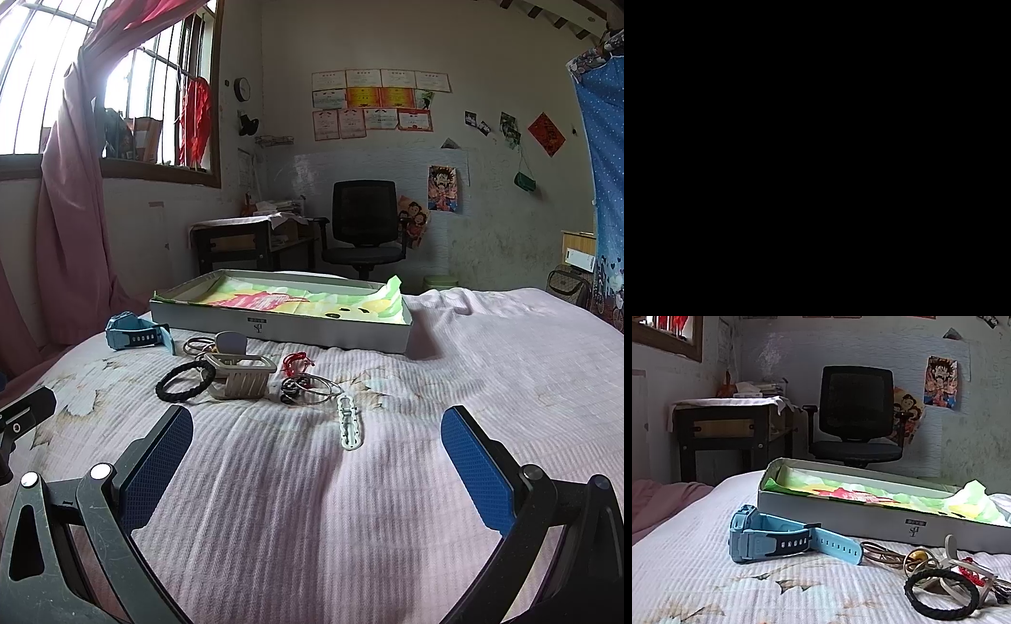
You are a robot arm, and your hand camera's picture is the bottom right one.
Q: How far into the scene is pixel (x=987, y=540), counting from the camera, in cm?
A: 35.0 centimeters.
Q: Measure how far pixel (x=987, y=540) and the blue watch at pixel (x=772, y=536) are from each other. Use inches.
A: 9.8 inches.
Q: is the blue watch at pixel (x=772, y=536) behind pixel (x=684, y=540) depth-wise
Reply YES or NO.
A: NO.
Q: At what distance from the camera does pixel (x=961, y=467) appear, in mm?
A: 2374 millimeters.
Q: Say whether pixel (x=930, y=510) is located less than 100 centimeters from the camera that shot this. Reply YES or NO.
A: YES.
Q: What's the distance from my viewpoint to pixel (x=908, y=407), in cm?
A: 232.4 centimeters.
